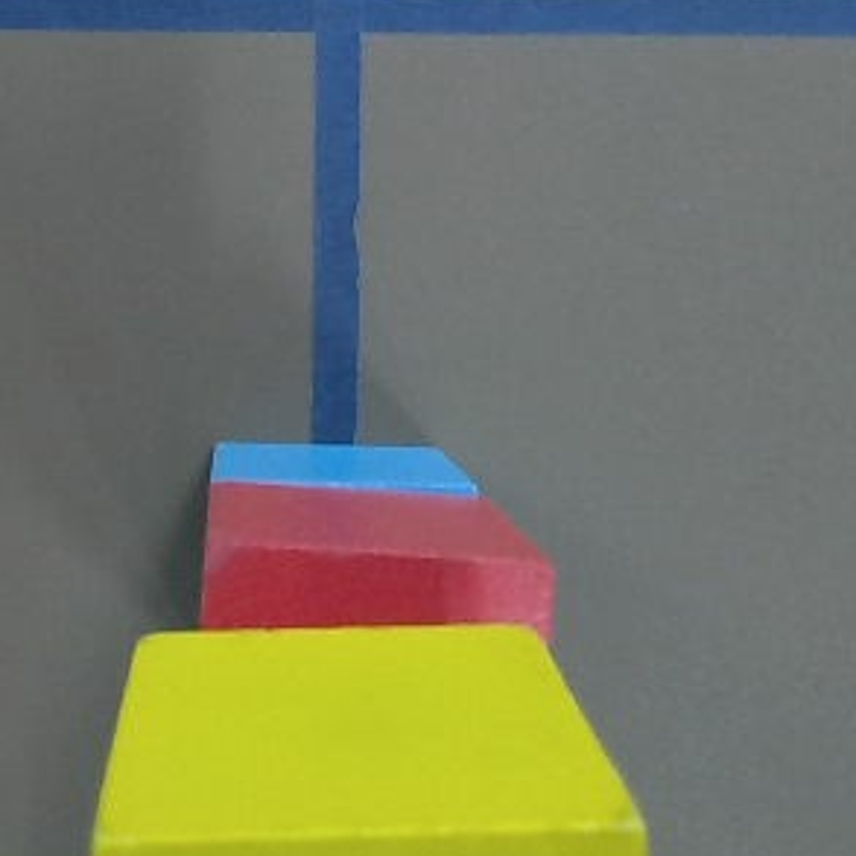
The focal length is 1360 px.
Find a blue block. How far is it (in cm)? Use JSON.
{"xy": [273, 463], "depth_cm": 26.6}
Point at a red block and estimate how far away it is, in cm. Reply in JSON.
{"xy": [299, 556], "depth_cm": 19.3}
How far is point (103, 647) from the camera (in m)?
0.29
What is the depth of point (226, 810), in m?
0.14
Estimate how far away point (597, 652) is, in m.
0.29
